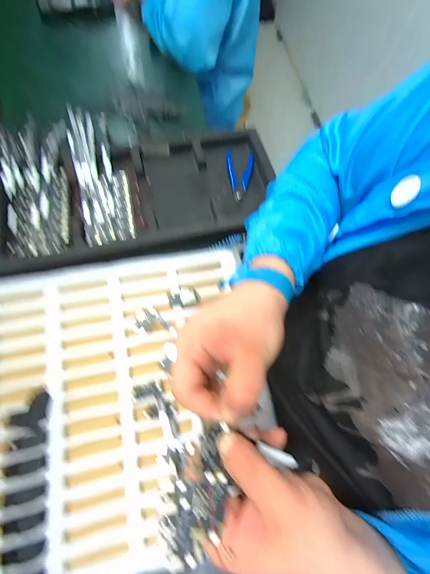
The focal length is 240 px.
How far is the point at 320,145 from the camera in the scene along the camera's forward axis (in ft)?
1.006

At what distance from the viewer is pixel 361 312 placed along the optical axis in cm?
20.4

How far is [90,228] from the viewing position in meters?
0.411

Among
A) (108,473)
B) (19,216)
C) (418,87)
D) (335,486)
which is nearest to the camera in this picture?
(335,486)

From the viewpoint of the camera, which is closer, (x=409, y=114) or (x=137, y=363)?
(x=409, y=114)

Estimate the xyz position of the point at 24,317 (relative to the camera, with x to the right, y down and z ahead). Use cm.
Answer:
(-24.2, 4.1, 31.1)

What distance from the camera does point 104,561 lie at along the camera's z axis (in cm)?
22.2

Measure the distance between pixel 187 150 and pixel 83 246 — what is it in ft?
0.857

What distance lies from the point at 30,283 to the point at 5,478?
0.220 meters

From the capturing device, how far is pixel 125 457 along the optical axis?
25.8 centimetres

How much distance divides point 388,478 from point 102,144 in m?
0.589

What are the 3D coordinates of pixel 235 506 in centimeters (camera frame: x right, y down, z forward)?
(1.4, 14.9, 15.1)

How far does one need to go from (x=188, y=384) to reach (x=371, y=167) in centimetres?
26.4

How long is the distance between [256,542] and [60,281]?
1.116ft

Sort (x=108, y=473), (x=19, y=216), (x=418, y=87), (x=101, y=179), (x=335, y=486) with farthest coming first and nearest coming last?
(x=101, y=179) → (x=19, y=216) → (x=108, y=473) → (x=418, y=87) → (x=335, y=486)

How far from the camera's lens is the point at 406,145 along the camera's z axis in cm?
21.3

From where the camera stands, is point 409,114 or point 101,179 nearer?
point 409,114

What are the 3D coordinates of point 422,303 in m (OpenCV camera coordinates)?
(0.145, 0.013, 0.166)

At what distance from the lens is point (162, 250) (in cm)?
41.0

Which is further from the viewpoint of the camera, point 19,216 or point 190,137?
point 190,137

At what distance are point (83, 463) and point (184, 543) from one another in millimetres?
178

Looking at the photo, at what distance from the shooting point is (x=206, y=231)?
0.412 meters

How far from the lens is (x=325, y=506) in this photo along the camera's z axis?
0.141 m
